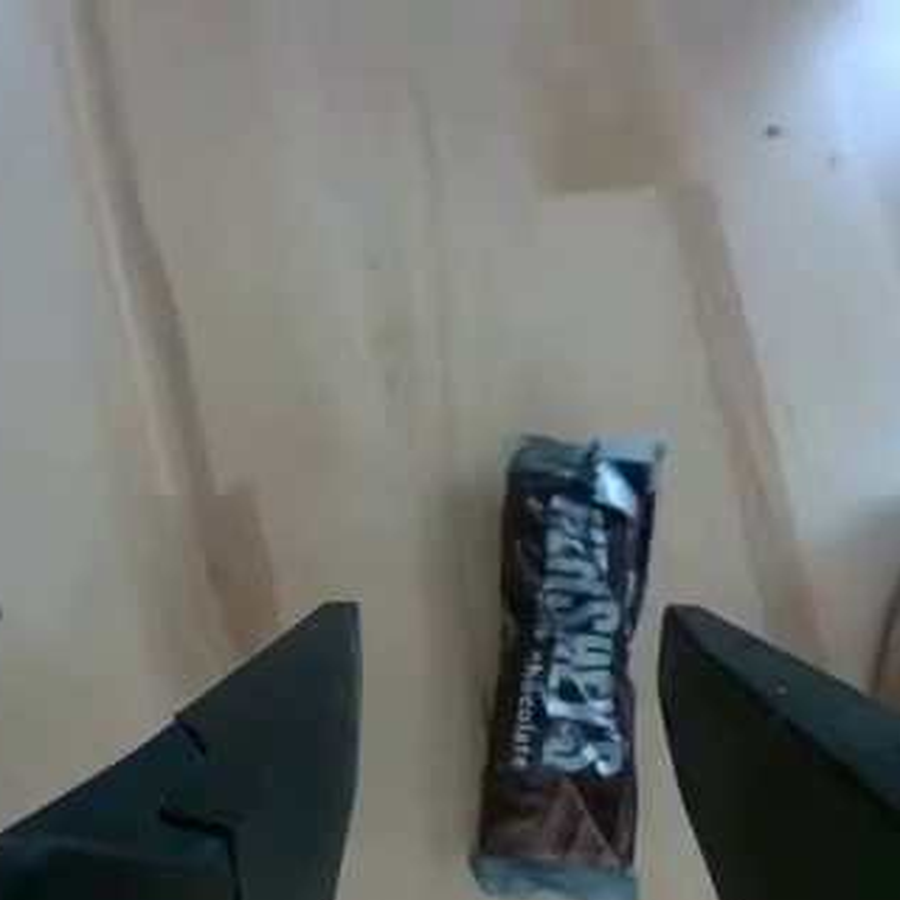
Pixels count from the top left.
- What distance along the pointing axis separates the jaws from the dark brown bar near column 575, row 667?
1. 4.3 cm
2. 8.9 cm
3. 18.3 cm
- 1. 4.3 cm
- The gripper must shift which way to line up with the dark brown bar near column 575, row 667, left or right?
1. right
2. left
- 1. right
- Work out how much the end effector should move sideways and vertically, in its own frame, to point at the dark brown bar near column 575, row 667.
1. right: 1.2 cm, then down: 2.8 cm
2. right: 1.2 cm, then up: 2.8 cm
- 1. right: 1.2 cm, then down: 2.8 cm
